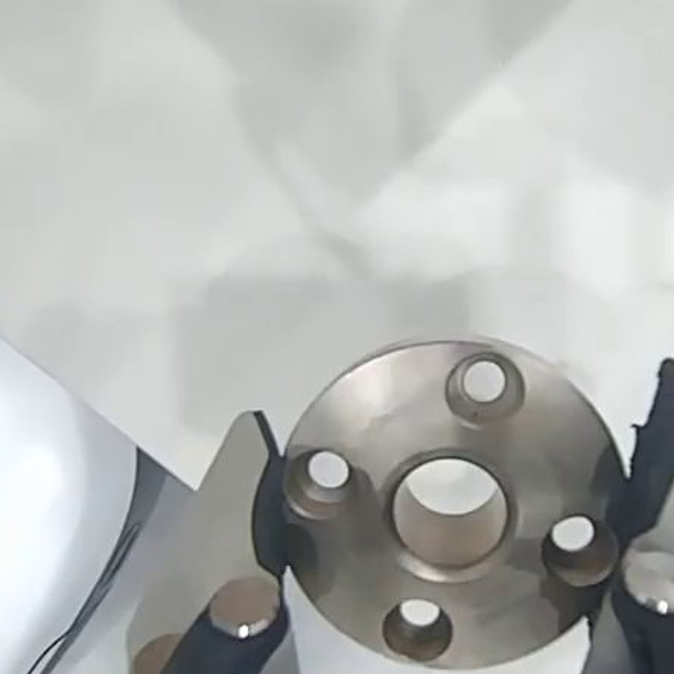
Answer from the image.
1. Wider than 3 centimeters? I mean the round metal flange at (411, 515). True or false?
True
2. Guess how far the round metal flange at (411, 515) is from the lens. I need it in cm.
11.6
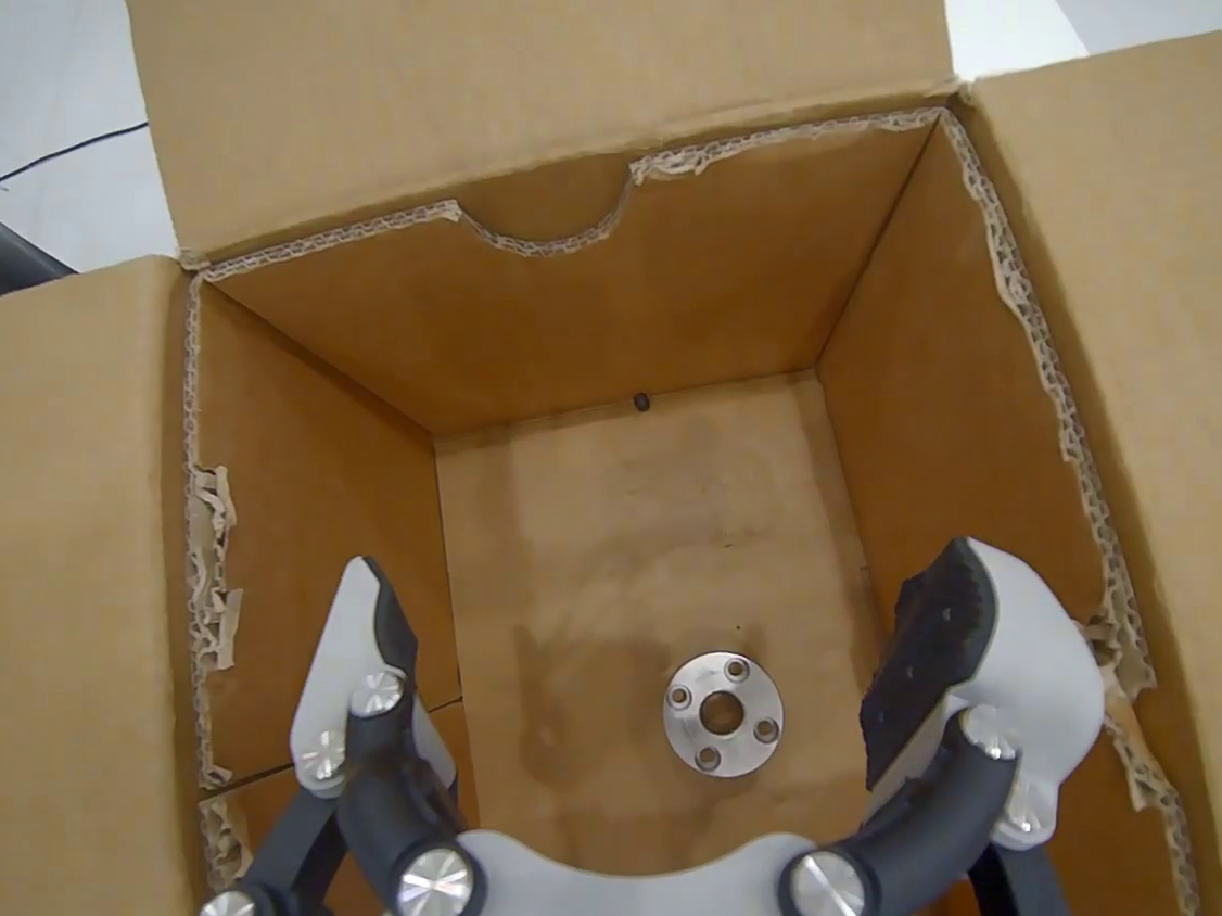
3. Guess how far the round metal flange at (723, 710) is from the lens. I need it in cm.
24.2
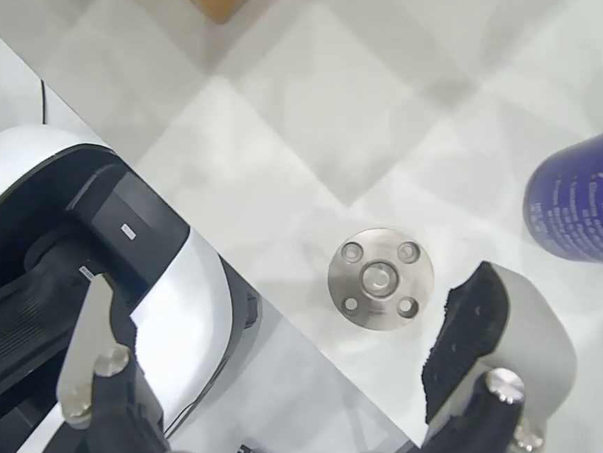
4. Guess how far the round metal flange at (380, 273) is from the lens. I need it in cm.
19.3
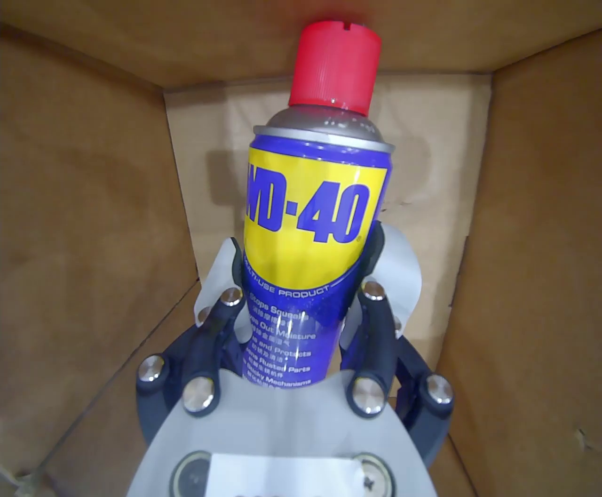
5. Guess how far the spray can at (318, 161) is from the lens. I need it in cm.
7.2
